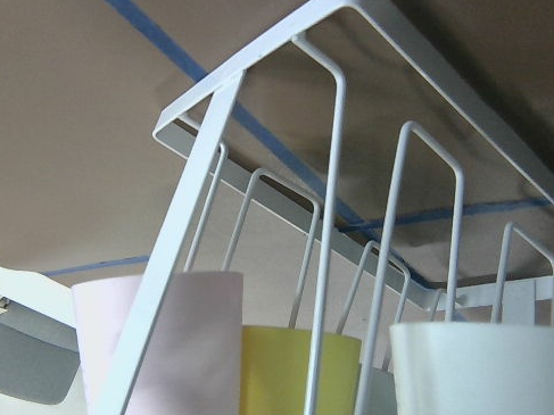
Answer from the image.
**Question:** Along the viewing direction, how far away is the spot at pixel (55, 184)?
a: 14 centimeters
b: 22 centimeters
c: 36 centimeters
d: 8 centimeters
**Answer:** c

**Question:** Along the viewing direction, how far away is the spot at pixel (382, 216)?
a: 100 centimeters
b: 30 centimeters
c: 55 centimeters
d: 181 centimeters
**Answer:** b

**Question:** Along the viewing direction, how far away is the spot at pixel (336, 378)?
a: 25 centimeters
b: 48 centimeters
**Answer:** a

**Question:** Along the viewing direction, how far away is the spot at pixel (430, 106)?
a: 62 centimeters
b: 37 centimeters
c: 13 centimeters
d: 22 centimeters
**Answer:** d

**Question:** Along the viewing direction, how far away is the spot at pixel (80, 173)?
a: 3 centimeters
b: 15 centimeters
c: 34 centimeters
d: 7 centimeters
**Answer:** c

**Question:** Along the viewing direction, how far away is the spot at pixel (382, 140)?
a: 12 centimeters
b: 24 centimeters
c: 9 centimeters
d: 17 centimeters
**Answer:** b

